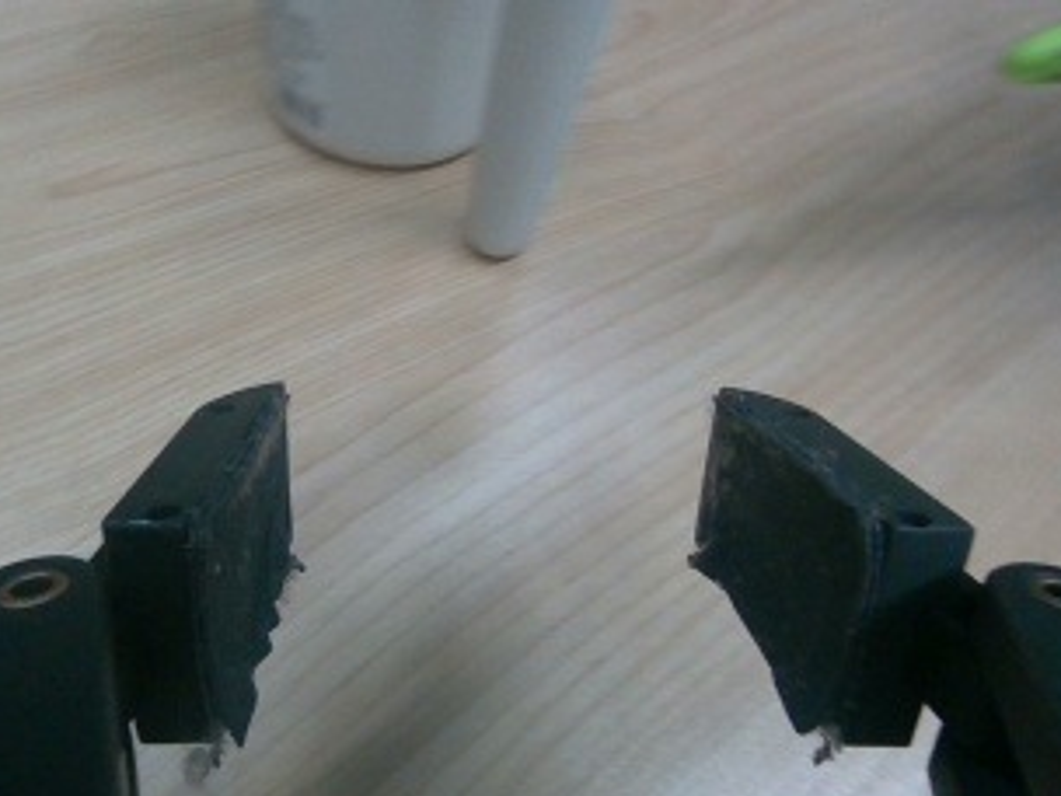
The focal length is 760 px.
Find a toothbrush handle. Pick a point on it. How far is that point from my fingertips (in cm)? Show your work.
Where the fingertips would meet: pixel (493, 469), depth: about 11.4 cm
Toothbrush handle: pixel (528, 141), depth: about 16.2 cm
Forward = object depth - fingertip depth = 16.2 - 11.4 = 4.8 cm
Right of the fingertips: about 1.2 cm
Down from the fingertips: about -6.7 cm
Total distance = sqrt(forward^2 + right^2 + down^2) = sqrt(4.8^2 + 1.2^2 + (-6.7)^2) = 8.3 cm
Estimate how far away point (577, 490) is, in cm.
16.2
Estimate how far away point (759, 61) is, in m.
0.266
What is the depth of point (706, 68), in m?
0.259
